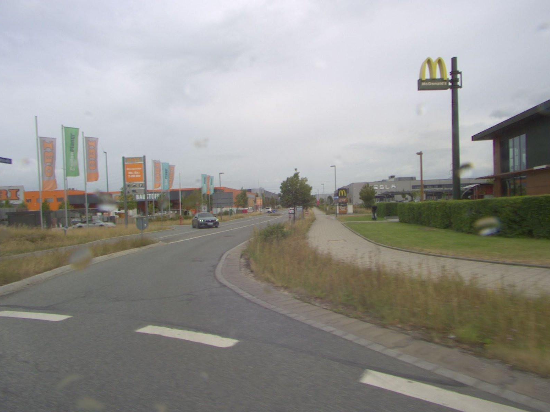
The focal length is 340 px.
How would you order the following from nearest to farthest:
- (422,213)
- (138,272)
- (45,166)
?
(138,272)
(422,213)
(45,166)

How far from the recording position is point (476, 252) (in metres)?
9.87

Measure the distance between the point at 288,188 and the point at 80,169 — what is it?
64.3ft

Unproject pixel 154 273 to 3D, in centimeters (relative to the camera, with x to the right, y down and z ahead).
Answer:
(-324, 174, 915)

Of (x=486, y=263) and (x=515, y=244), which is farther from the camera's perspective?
(x=515, y=244)

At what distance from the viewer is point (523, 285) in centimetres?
600

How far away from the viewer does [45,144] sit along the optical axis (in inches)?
1135

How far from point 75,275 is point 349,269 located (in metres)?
7.07

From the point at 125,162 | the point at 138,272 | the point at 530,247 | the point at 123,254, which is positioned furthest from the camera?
the point at 125,162

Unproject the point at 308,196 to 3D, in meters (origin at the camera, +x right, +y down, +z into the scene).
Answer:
(3.15, -0.81, 31.36)

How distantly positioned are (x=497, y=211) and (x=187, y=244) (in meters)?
14.2

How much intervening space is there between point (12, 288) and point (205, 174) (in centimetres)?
7294

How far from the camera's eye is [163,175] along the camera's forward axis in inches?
2248

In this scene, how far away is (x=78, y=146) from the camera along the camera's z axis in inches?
1272

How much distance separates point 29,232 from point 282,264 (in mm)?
22315

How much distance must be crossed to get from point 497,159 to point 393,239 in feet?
113

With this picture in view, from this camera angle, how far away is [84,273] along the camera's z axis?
9202mm

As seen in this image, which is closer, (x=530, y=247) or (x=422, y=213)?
(x=530, y=247)

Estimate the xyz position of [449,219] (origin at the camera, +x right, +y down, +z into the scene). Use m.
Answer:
(9.05, 0.68, 17.29)

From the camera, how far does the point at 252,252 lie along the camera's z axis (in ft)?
42.2

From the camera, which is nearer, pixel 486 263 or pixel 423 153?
pixel 486 263

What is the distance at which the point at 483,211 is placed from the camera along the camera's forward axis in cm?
1366

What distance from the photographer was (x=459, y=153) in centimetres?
4502
